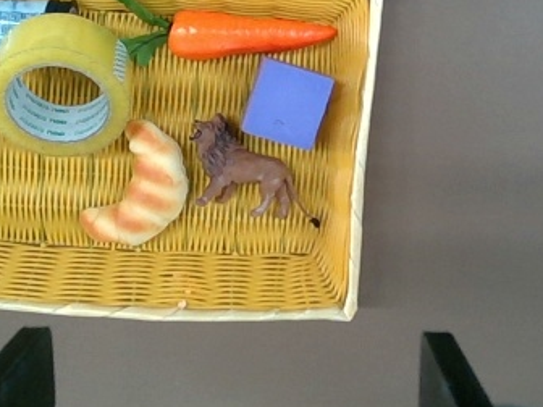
Q1. Someone wants to drag the carrot to the purple block near (288, 100). Do they drag it right or left in the picture?
A1. Right

Q2. The location of the tape near (73, 42): how do I move the purple block near (288, 100) there, using the camera's left/right, up/down and forward/back? Roughly is fine.
A2. 163 millimetres left, 43 millimetres up, 32 millimetres back

Q3. Assuming the carrot stays put, should the purple block near (288, 100) be carried down or up in the picture to reach it?
A3. Up

